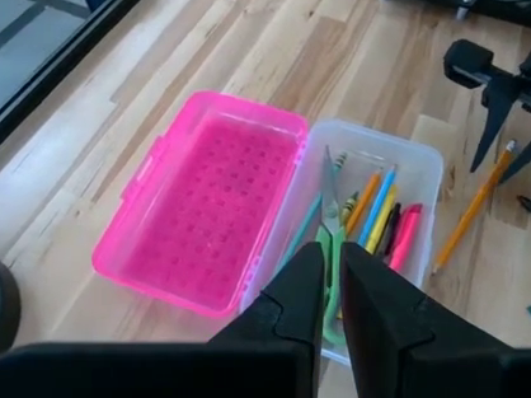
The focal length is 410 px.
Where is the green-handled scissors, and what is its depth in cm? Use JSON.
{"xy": [333, 229], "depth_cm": 38.5}
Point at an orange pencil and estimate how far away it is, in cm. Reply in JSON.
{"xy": [449, 246], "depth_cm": 39.4}
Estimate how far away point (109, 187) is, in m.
0.422
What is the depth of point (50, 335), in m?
0.348
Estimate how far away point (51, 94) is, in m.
0.482
